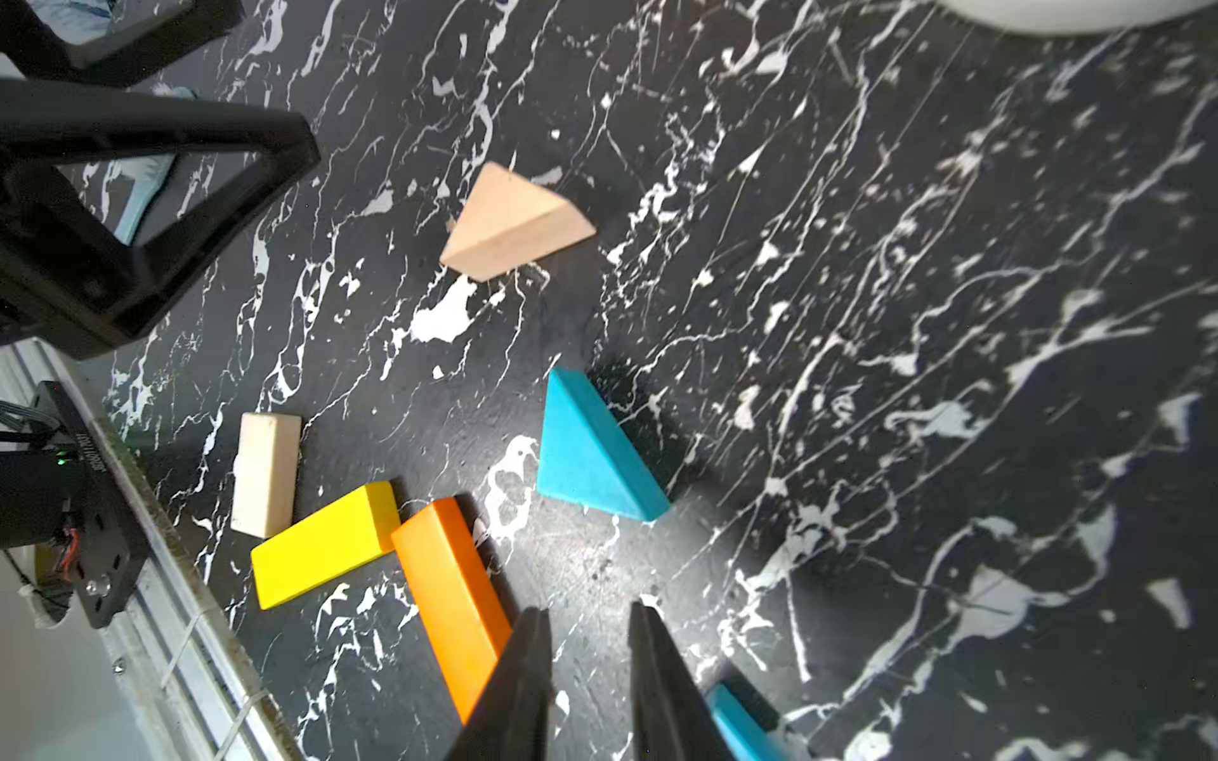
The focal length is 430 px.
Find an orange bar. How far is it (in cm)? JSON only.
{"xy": [463, 616], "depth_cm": 17.0}
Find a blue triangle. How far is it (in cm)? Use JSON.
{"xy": [594, 471], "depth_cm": 13.3}
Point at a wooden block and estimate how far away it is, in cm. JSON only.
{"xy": [517, 220], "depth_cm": 15.6}
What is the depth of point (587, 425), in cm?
13.5
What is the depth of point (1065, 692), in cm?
11.3
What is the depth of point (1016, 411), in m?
0.121
